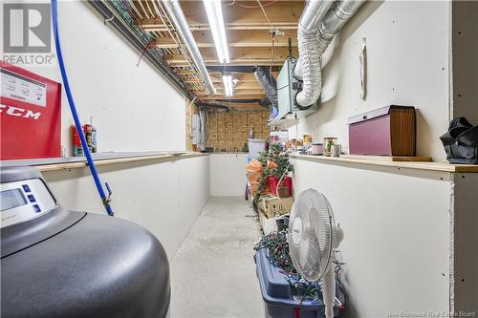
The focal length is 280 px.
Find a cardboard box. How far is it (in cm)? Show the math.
Pixel: (275, 205)
Edges: (259, 205), (292, 204)
Size in pixels = √((292 - 259)² + (205 - 204)²) = 33 px
Actual size ≈ 36.5 cm
Depth = focal length · actual size / size in pixels = 280 · 36.5 / 33 = 309.7 cm
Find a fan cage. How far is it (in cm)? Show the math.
Pixel: (314, 235)
Edges: (313, 189), (314, 280)
Size in pixels = √((314 - 313)² + (280 - 189)²) = 91 px
Actual size ≈ 40.7 cm
Depth = focal length · actual size / size in pixels = 280 · 40.7 / 91 = 125.2 cm
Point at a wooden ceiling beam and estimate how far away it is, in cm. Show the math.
Pixel: (228, 27)
Edges: (140, 25), (296, 27)
Size in pixels = √((296 - 140)² + (27 - 25)²) = 156 px
Actual size ≈ 135.0 cm
Depth = focal length · actual size / size in pixels = 280 · 135.0 / 156 = 242.3 cm
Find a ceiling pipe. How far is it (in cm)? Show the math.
Pixel: (267, 84)
Edges: (259, 66), (276, 107)
Size in pixels = √((276 - 259)² + (107 - 66)²) = 44 px
Actual size ≈ 55.2 cm
Depth = focal length · actual size / size in pixels = 280 · 55.2 / 44 = 351.3 cm
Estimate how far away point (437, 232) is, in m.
1.13
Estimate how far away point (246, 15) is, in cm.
237.9
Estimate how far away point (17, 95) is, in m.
1.24
